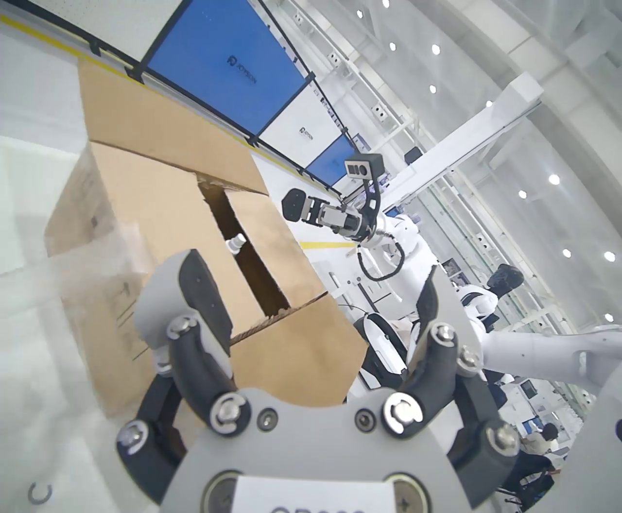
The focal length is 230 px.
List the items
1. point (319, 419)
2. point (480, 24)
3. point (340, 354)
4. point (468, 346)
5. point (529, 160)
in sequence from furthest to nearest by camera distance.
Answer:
point (529, 160) > point (480, 24) > point (340, 354) > point (468, 346) > point (319, 419)

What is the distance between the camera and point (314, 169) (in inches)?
162.49

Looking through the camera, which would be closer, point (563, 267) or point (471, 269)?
point (563, 267)

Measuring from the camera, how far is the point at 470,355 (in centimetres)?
7.8

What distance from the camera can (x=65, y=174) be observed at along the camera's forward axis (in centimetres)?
32.4

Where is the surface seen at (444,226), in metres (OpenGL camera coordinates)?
(3.689, 0.863, -6.607)

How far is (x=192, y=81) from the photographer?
2.015 metres

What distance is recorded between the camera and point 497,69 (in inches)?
152.97

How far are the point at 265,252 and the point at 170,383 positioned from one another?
0.927 feet

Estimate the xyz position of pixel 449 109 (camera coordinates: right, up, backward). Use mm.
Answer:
(3165, 3491, -5303)

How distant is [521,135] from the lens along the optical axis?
444.2cm

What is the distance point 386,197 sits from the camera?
563.5 centimetres

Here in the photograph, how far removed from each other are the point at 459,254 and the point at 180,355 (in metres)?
7.643

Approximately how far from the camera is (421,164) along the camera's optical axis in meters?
5.145

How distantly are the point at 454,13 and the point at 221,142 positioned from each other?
19.914 feet

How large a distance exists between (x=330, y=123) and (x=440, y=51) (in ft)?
11.640

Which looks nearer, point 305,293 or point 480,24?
point 305,293

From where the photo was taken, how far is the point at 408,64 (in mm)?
5430

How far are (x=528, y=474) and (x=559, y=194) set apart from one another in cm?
501.9

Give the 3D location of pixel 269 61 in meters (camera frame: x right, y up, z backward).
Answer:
(-0.461, 1.924, -2.206)

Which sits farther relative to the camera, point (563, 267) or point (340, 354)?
point (563, 267)

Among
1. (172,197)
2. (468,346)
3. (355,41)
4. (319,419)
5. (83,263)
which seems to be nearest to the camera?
(319,419)

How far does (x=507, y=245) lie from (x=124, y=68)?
25.454 feet
